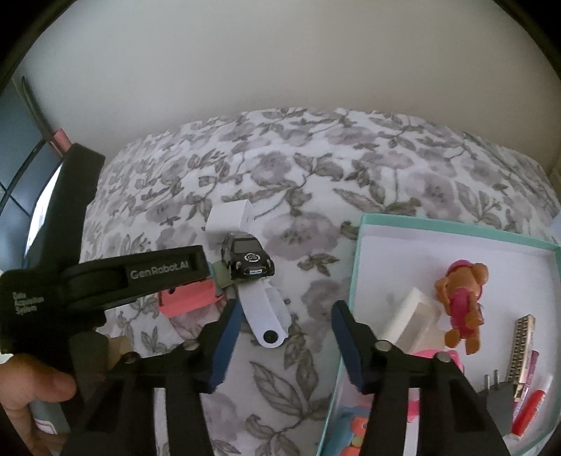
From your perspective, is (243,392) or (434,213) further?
(434,213)

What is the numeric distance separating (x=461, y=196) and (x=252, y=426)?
0.319 metres

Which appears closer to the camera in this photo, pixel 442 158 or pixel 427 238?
pixel 427 238

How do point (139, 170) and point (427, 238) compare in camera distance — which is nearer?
point (427, 238)

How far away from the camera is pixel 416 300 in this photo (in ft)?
0.419

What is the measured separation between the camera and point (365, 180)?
229 mm

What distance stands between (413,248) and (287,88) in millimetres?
397

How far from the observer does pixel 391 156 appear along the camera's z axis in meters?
0.245

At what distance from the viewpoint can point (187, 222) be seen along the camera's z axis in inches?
10.39

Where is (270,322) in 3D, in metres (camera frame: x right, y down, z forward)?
(-0.009, 0.049, 0.137)

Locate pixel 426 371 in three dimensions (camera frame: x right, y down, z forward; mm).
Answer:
(55, 48, 61)

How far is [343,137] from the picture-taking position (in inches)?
11.18

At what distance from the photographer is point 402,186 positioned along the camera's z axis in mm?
213

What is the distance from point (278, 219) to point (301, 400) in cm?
17.8

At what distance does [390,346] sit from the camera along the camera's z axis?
2.92 inches

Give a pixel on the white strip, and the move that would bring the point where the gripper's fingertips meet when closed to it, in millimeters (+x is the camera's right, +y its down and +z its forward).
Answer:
[267,316], offset (-13, 9, 8)

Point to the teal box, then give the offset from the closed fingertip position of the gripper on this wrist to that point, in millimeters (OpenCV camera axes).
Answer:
(364,224), offset (68, -56, 50)

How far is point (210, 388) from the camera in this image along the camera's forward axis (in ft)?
0.206

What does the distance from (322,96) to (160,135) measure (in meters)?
0.471
